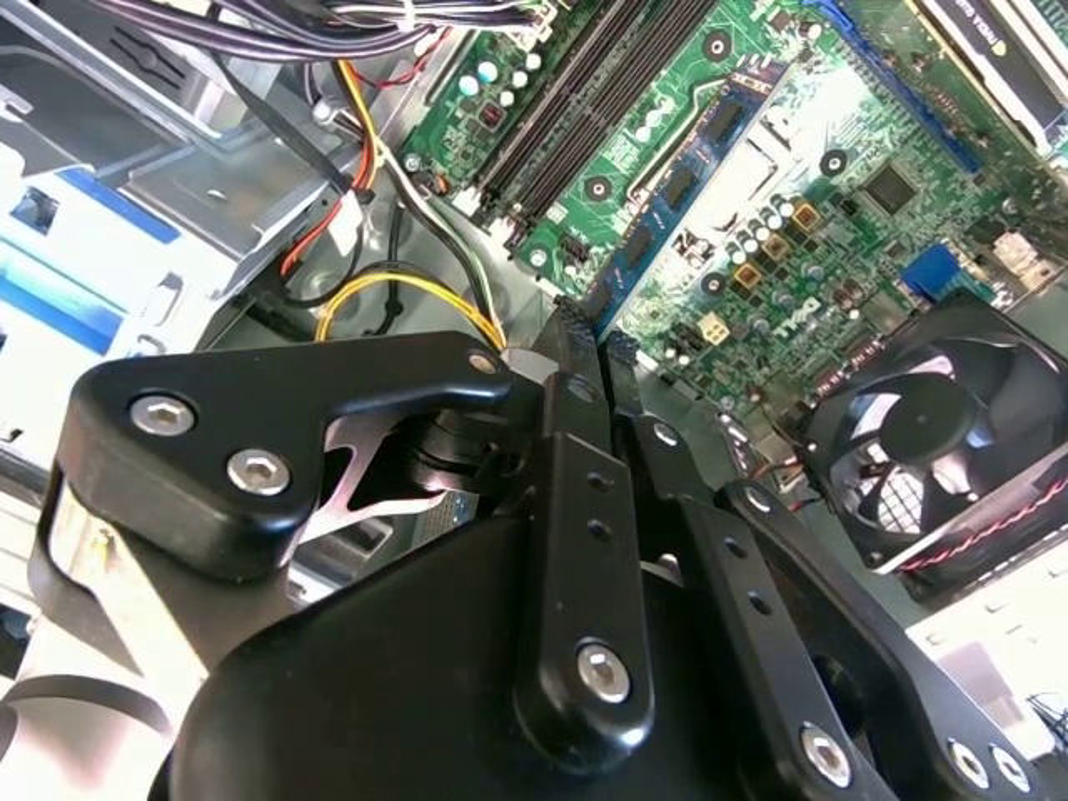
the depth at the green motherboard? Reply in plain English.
The depth is 28.9 cm.
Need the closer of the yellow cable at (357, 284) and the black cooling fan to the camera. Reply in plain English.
The black cooling fan, by the look of it.
